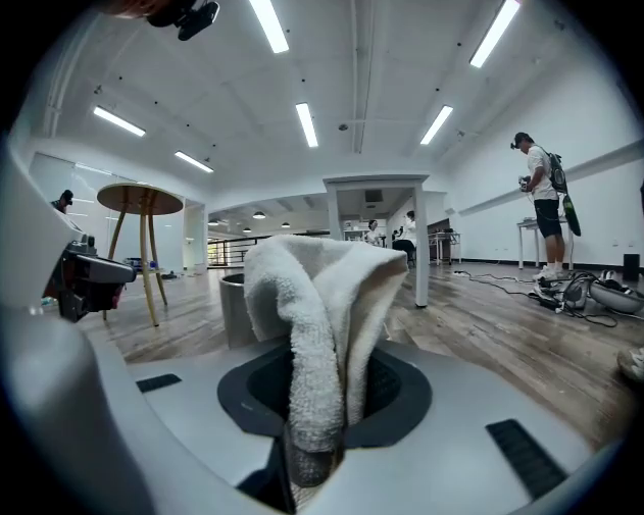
Operator: Compute the depth of pixel 368,191 in camera coordinates. (Unit: meters)
Robot: Approx. 0.84 meters.
Operator: Which object, pixel 212,176 or pixel 449,307, has more distance to the camera?
Robot: Pixel 212,176.
Operator: In this photo, does pixel 464,218 lie less than 1.5 meters from the point the shot was taken from?
Robot: Nope.
